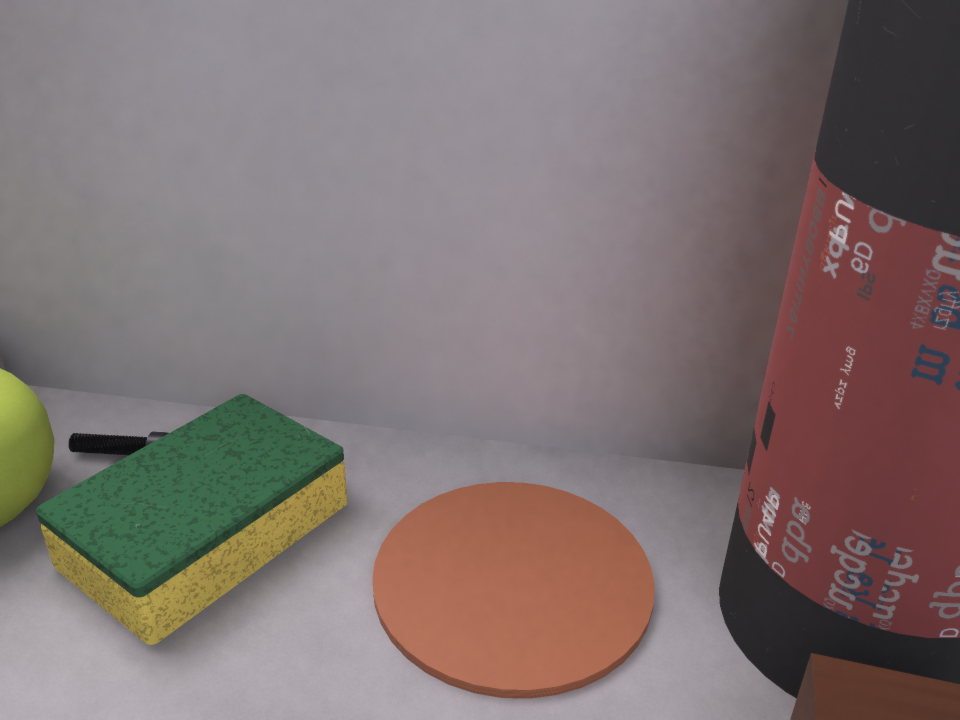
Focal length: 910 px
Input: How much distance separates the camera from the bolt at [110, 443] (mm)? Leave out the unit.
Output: 366
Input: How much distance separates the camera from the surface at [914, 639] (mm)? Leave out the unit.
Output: 251
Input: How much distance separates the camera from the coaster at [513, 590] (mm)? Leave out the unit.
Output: 310
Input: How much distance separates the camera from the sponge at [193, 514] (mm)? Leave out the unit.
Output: 303
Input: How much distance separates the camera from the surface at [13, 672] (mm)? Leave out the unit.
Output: 283
